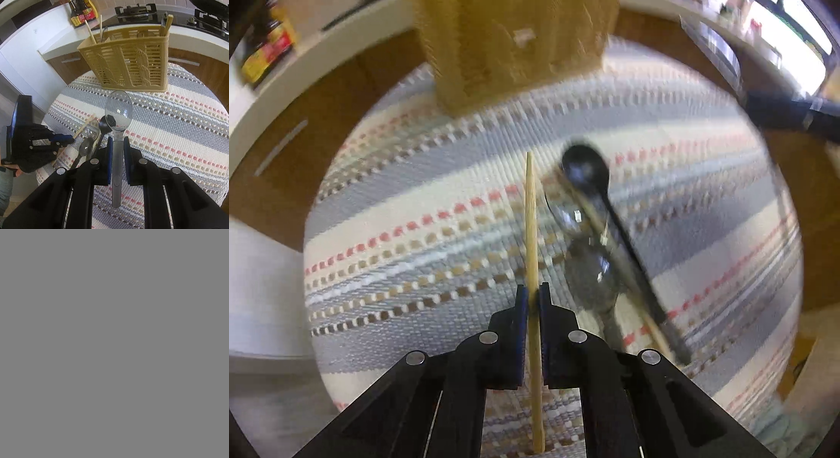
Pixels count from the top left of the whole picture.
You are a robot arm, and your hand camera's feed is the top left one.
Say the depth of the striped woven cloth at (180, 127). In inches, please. Approximately 7.7 inches.
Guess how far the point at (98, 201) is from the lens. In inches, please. Approximately 7.0 inches.
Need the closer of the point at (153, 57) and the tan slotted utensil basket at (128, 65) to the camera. The point at (153, 57).
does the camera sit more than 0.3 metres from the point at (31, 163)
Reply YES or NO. NO.
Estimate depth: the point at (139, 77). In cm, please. Approximately 22.8 centimetres.
